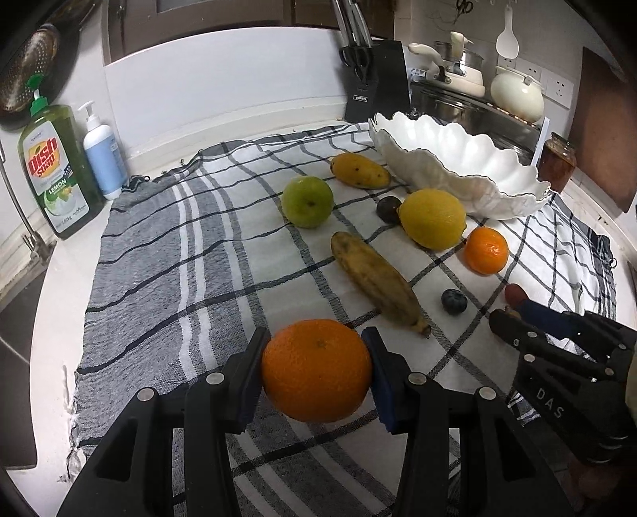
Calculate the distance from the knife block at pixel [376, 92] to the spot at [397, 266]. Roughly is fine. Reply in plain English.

About 44 cm, straight-line.

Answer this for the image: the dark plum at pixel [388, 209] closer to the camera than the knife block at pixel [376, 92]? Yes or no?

Yes.

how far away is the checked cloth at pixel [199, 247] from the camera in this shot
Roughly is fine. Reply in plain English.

It's roughly 22 cm from the lens.

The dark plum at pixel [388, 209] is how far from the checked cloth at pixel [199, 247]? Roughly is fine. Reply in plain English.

Estimated: 19 cm.

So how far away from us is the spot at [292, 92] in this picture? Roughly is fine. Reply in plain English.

Maybe 44 cm.

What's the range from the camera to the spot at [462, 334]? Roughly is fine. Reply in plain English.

The spot at [462, 334] sits about 15 cm away.

